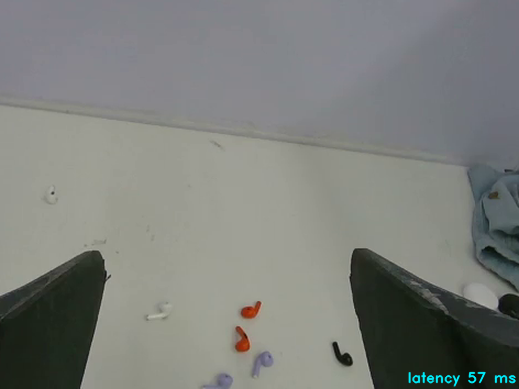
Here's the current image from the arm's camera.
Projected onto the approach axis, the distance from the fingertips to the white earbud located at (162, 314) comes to 130 mm.
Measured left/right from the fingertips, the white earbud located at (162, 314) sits 75 mm left.
